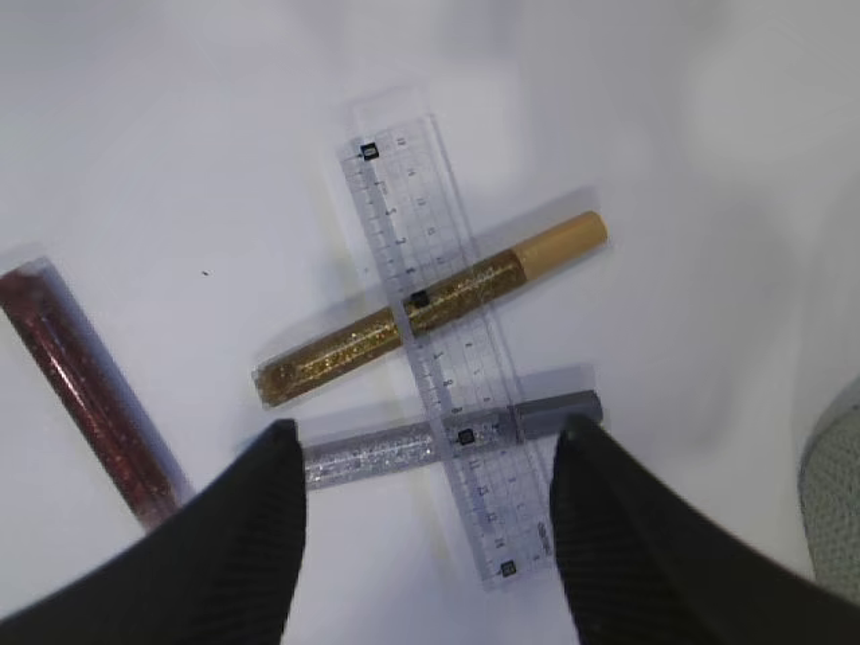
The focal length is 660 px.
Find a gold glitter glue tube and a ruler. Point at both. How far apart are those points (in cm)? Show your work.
Gold glitter glue tube: pixel (290, 375), depth ≈ 22.1 cm
Ruler: pixel (395, 164), depth ≈ 22.6 cm
Offset across the image ≈ 8.0 cm
Depth offset = 22.6 - 22.1 = 0.5 cm
Total distance = sqrt(offset across the image^2 + depth offset^2) = sqrt(8.0^2 + 0.5^2) = 8.0 cm
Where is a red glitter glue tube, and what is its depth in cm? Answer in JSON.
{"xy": [51, 325], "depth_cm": 20.9}
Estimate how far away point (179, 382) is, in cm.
22.6
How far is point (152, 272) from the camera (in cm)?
22.1
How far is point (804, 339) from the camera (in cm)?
25.3
